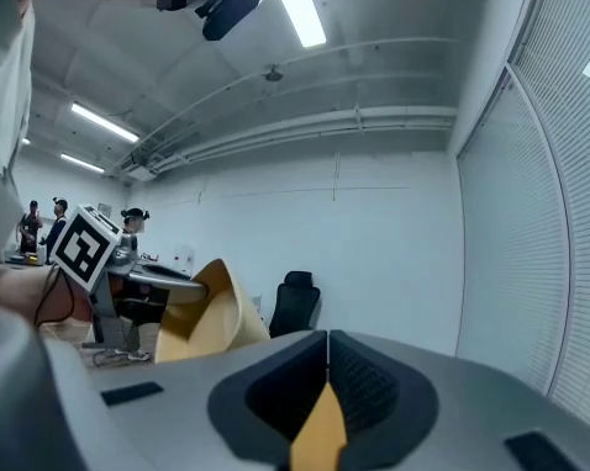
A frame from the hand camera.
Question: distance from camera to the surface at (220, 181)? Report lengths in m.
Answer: 3.174 metres.

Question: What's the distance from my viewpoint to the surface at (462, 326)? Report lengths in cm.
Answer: The depth is 113.2 centimetres.

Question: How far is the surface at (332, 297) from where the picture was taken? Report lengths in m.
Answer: The camera is 1.991 metres from the surface at (332, 297).

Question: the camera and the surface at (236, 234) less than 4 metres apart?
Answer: yes

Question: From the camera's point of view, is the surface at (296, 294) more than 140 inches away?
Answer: no

